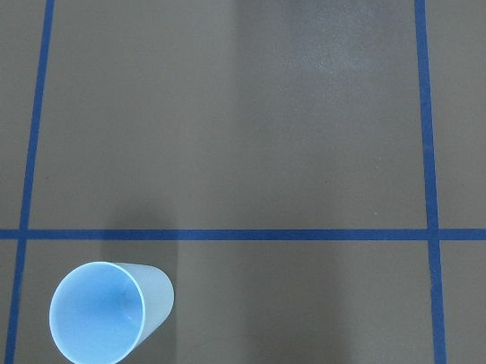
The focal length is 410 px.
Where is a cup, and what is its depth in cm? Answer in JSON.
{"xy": [108, 306], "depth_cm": 38.1}
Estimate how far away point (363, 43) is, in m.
0.407
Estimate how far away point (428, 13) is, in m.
0.405
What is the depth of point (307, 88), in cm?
40.7
